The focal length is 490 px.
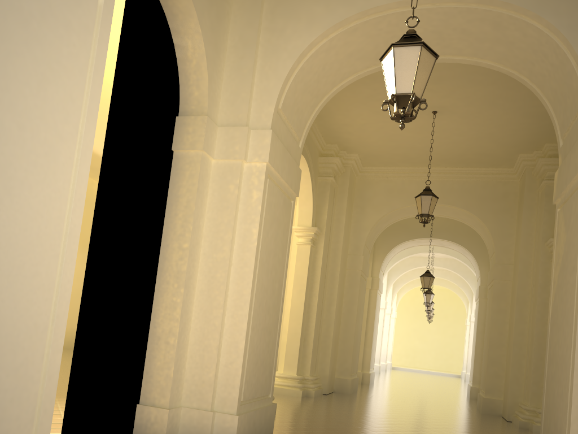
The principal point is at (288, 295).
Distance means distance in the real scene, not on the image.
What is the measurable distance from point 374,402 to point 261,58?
8951mm

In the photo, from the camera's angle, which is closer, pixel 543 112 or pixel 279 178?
pixel 279 178

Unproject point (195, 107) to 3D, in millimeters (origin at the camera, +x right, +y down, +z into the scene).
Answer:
(-1172, -2352, 6162)

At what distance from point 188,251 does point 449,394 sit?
47.7ft

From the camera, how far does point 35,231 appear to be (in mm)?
2814

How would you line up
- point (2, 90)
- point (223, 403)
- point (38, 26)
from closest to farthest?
point (2, 90), point (38, 26), point (223, 403)

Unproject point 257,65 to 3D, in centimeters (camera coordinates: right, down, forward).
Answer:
(-42, -300, 644)

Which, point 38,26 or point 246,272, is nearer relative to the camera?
point 38,26

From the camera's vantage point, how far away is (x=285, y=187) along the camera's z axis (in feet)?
23.1

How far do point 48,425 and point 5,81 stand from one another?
1962mm

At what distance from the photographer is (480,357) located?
1739cm

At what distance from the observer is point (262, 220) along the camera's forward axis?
20.8 feet

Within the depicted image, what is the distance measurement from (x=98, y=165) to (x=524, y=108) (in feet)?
45.3

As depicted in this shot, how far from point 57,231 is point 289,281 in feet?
33.5

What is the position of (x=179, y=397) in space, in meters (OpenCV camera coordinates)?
(-1.34, 1.24, 6.06)

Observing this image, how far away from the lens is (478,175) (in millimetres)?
13618

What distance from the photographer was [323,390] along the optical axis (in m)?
13.3

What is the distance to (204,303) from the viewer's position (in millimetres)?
6171

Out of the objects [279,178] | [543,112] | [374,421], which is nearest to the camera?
[279,178]

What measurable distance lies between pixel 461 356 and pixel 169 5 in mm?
36764

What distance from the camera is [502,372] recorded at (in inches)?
512

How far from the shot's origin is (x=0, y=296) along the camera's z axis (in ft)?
8.62
